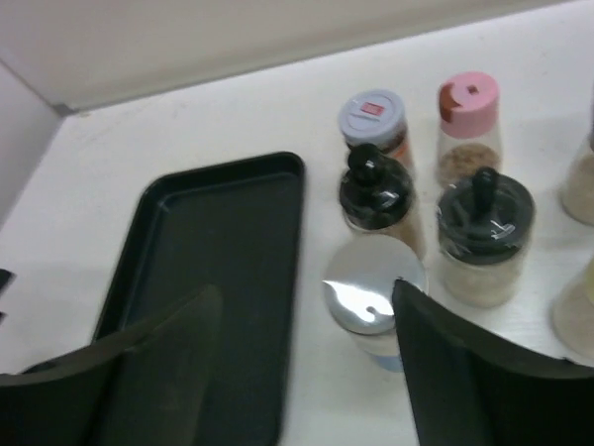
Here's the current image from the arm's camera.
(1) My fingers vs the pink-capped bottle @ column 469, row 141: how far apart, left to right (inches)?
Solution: I'd say 5.3 in to the right.
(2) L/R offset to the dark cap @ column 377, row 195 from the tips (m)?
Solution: Something like 0.049 m to the right.
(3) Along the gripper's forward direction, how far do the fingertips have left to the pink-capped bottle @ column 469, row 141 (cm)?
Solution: It's 19.7 cm.
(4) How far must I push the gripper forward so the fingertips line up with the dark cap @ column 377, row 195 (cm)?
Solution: 12.9 cm ahead.
